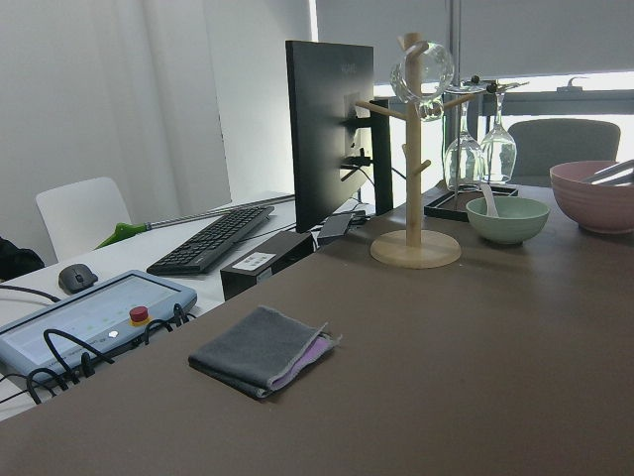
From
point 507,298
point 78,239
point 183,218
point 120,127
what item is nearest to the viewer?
point 507,298

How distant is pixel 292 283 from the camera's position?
27.53 inches

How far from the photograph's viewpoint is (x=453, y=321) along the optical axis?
56.6 cm

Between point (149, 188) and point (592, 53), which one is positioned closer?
point (592, 53)

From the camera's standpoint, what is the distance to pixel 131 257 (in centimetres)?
112.2

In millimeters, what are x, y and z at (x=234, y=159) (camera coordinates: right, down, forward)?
(-414, -405, 2291)

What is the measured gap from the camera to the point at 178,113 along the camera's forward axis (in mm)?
2315

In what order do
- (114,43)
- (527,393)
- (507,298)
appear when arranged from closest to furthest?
(527,393), (507,298), (114,43)

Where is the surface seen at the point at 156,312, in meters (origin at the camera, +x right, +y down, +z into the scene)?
(-0.273, 0.122, 0.780)

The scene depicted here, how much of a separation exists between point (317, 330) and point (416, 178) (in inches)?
12.16

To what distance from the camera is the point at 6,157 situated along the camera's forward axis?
2.09m

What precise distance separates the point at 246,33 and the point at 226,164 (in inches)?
25.37

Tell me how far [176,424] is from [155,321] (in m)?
0.28

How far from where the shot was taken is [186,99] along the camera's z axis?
225.4 cm

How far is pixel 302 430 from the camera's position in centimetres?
41.3

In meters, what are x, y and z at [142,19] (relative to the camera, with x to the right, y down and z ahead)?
(-0.849, -1.071, 2.224)

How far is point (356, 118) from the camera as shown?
1.00 m

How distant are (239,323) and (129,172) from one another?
7.251 ft

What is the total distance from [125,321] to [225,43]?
1745mm

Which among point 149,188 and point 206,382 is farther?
point 149,188

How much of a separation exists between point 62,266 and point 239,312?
2.317ft

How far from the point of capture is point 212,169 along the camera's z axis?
2.31 m
